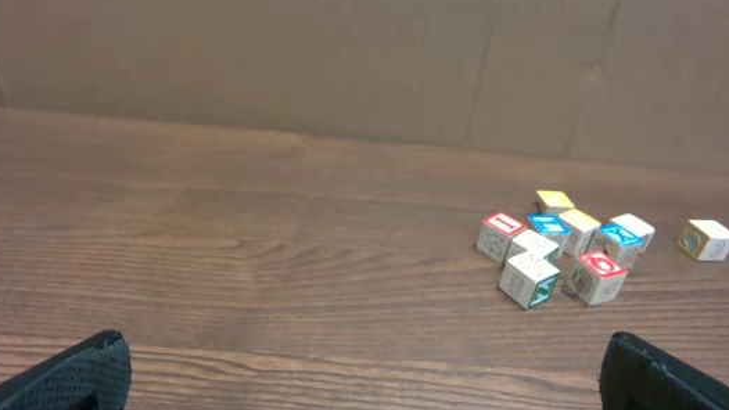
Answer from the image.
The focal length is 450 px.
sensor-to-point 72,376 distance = 78 mm.
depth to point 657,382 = 74 mm.
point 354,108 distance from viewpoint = 611 mm.
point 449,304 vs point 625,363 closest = Point 625,363.
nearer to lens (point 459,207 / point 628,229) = Point 628,229.
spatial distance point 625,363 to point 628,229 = 399 mm.
